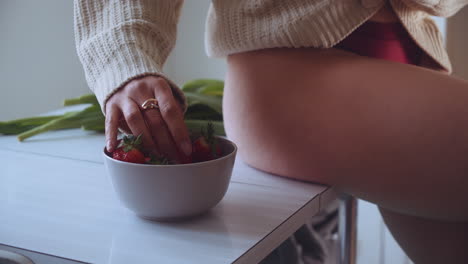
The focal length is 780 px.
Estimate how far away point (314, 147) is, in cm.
89.2
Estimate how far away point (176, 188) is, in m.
0.771
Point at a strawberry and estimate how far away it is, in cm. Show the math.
Position in the image: (206, 146)
Endpoints: (200, 161), (212, 124)
Size in pixels = sqrt((212 - 200)**2 + (161 - 124)**2) = 39 px
True size ~ 4.1 cm
Depth = focal length * true size / size in pixels = 780 * 4.1 / 39 = 82.0 cm
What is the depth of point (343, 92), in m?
0.872
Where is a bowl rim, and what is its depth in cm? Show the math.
Position in the image: (176, 165)
Endpoints: (105, 158), (235, 154)
Size in pixels = sqrt((235 - 105)**2 + (158 - 154)**2) = 130 px
True size ~ 13.6 cm
Depth = focal length * true size / size in pixels = 780 * 13.6 / 130 = 81.6 cm
